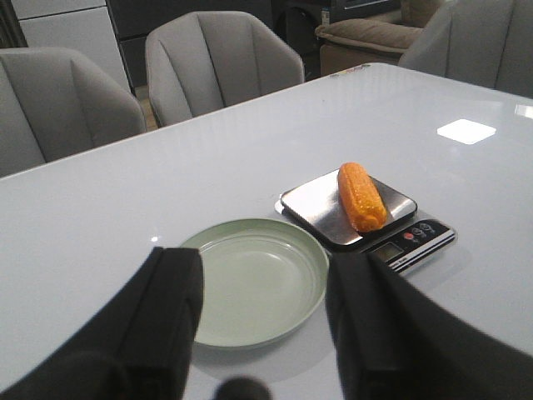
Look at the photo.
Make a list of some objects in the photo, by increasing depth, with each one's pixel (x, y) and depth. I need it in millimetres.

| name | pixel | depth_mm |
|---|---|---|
| light green plate | [263, 278] | 482 |
| digital kitchen scale | [403, 242] | 489 |
| gray upholstered chair | [57, 103] | 1056 |
| gray upholstered chair | [489, 43] | 1126 |
| gray upholstered chair | [198, 62] | 1234 |
| brown cushion | [378, 36] | 1747 |

